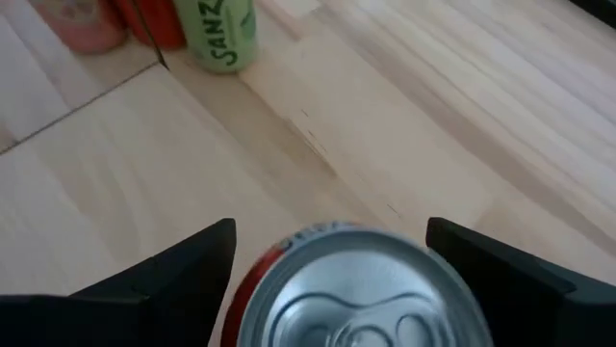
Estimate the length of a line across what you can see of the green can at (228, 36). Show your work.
True size: about 5.9 cm
Endpoints: (186, 36), (255, 36)
Size in the image = 255 - 186 = 69 px
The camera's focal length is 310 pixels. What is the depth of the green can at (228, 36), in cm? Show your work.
Distance from the camera = focal length * true size / size in the image = 310 * 5.9 / 69 = 26.5 cm
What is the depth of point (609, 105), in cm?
32.0
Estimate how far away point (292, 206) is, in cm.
20.6
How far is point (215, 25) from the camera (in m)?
0.24
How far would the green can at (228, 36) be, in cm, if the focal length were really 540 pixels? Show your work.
Distance from the camera = focal length * true size / size in the image = 540 * 5.9 / 69 = 46.2 cm
